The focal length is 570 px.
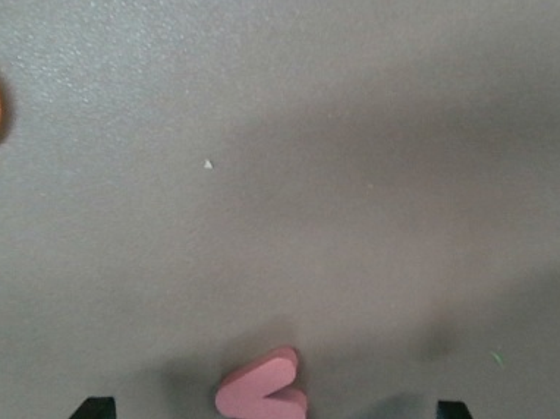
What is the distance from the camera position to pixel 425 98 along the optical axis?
0.142m

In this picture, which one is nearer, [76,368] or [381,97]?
[381,97]

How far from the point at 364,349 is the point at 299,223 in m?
0.041

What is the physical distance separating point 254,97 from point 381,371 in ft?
0.275

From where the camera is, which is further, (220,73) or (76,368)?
(76,368)

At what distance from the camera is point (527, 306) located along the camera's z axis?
150mm

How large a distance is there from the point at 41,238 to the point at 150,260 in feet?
0.102

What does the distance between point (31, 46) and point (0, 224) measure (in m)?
0.050

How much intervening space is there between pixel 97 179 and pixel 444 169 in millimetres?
93

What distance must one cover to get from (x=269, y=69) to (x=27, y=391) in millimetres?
119

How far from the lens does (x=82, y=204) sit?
159mm

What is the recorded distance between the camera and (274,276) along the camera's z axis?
0.157 meters

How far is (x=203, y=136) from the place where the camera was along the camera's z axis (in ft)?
0.494

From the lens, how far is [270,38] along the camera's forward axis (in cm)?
14.3

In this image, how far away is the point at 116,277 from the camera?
16.2 cm

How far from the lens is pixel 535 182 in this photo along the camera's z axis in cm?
14.3

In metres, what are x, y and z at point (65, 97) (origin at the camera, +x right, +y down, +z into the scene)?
(-0.056, -0.030, 0.153)

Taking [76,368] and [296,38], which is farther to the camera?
[76,368]

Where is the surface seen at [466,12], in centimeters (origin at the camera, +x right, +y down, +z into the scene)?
(4.6, -4.9, 13.6)

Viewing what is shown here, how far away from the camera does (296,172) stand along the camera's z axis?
150 mm

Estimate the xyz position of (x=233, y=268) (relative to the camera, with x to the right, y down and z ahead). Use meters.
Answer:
(-0.012, 0.016, 0.158)
